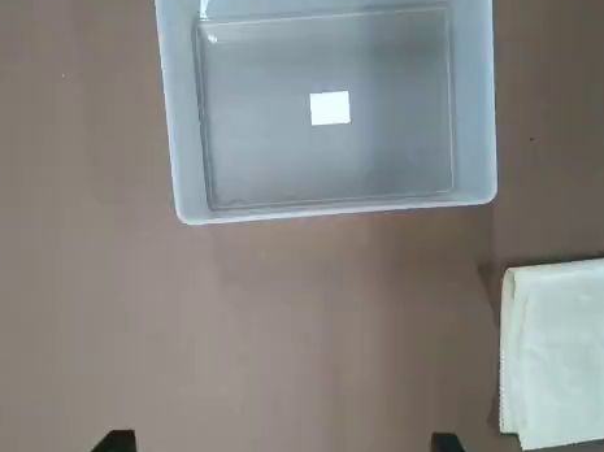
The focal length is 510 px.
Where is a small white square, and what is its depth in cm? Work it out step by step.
Location: (331, 107)
Endpoints: (309, 110), (349, 107)
Size in the image = sqrt((349 - 309)^2 + (110 - 107)^2) = 40 px
Real size ≈ 4.7 cm
Distance from the camera = focal length * real size / size in the image = 510 * 4.7 / 40 = 59.9 cm
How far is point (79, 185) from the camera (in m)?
0.600
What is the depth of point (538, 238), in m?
0.607
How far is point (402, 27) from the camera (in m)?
0.578
